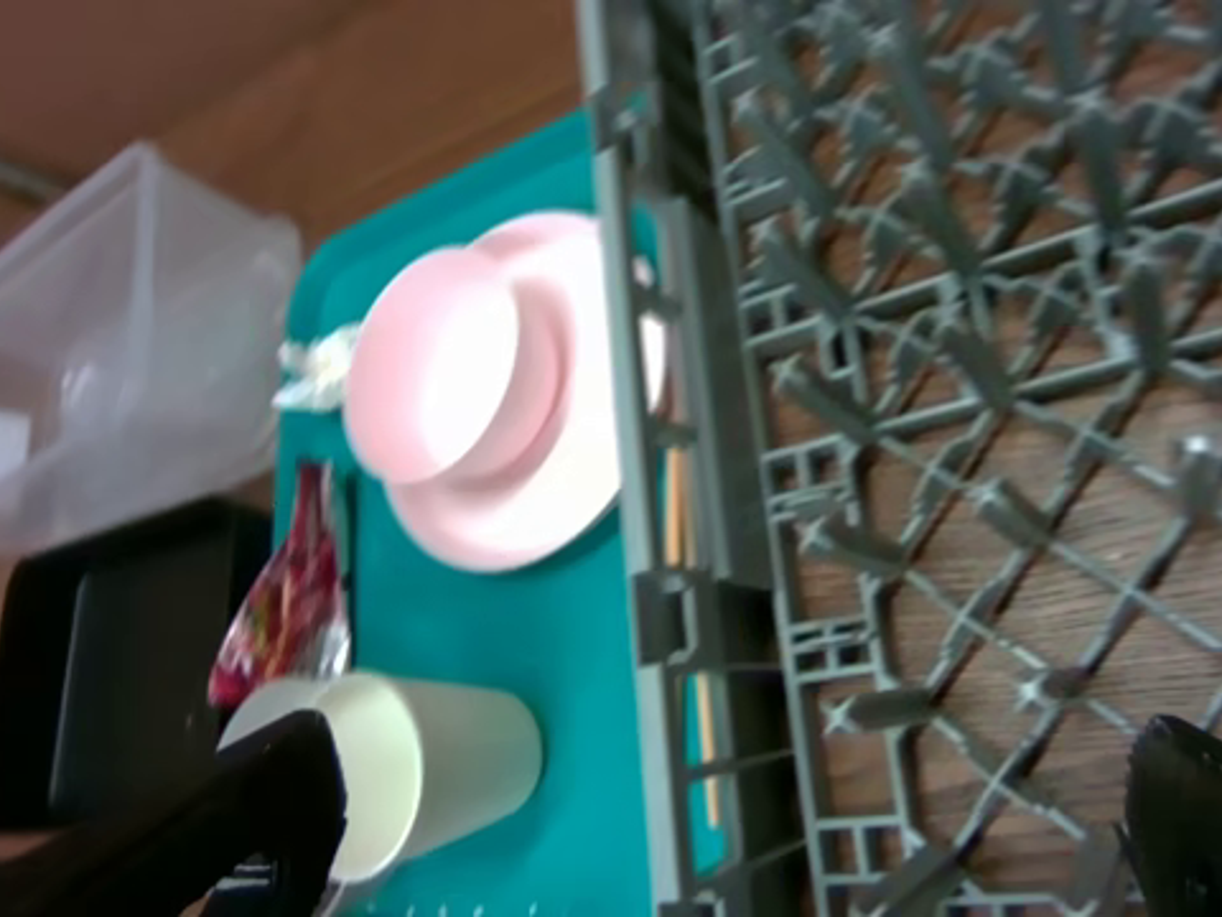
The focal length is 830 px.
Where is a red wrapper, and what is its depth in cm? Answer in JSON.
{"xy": [268, 592], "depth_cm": 44.2}
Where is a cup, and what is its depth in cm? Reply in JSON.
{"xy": [421, 762], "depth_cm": 30.9}
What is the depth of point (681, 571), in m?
0.276
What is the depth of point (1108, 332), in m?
0.292
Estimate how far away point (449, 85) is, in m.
0.541
